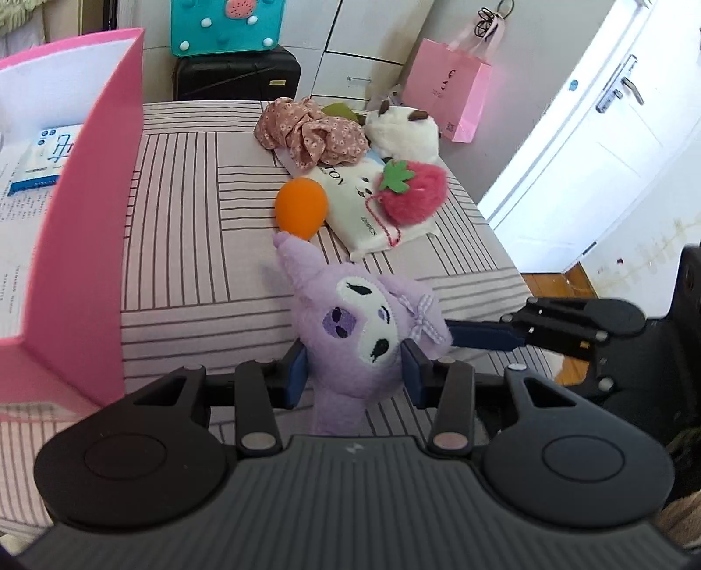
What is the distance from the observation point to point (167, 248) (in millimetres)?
203

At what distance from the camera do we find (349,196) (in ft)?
0.868

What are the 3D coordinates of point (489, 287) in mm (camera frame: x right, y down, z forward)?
(128, 15, 289)

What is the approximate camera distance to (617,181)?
932 mm

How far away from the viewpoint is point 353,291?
15.7 centimetres

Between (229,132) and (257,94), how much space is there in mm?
608

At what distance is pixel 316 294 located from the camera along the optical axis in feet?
0.508

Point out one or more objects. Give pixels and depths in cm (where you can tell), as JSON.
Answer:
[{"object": "white pack", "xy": [364, 206], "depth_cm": 26.2}, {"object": "orange ball", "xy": [301, 208], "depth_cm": 22.6}, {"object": "striped table", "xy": [197, 246], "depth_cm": 21.3}, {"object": "purple plush", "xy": [359, 320], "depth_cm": 14.6}, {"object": "blue tissue pack", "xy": [48, 158]}, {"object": "open pink box", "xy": [88, 219], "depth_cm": 11.4}]

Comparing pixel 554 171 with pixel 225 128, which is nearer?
pixel 225 128

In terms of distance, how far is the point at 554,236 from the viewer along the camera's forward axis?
1175mm

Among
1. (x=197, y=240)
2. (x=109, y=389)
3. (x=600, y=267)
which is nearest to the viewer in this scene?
(x=109, y=389)

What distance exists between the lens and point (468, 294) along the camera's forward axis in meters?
0.274

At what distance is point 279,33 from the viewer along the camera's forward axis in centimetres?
69.7

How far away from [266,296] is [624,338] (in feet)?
0.757

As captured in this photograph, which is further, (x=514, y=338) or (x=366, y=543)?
(x=514, y=338)

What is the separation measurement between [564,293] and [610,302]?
63.02 inches

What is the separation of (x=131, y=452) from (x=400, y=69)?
137.7 cm

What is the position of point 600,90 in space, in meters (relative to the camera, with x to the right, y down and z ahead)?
(0.653, -0.477, 0.574)
